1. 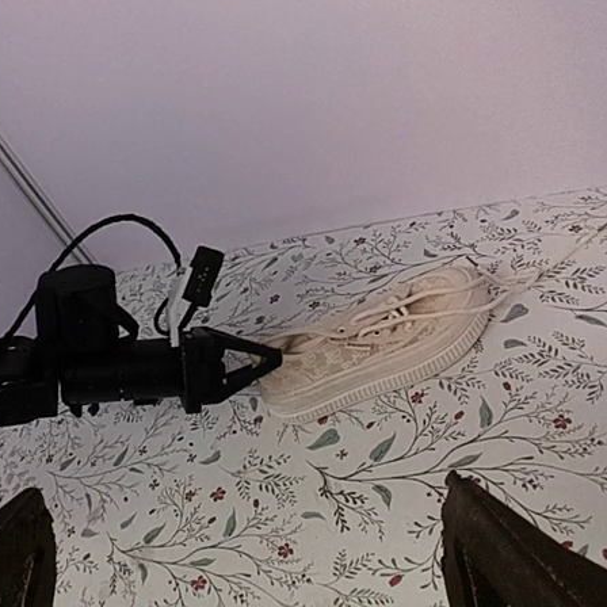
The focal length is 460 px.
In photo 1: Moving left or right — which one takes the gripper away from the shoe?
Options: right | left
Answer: left
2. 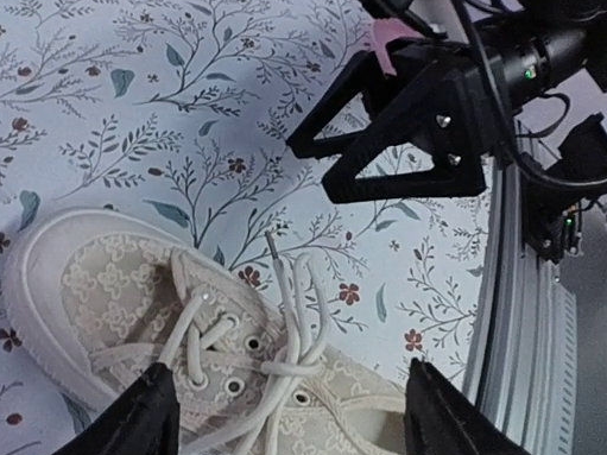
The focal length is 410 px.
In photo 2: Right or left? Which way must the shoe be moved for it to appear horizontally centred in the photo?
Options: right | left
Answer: right
